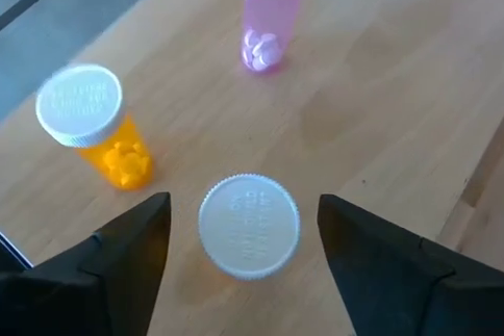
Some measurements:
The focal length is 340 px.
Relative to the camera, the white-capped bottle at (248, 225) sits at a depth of 8.5 cm.
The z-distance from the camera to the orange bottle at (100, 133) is 10.1 cm.
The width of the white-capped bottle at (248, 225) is 2.5 cm.
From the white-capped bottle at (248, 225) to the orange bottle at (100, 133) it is 5.2 cm.
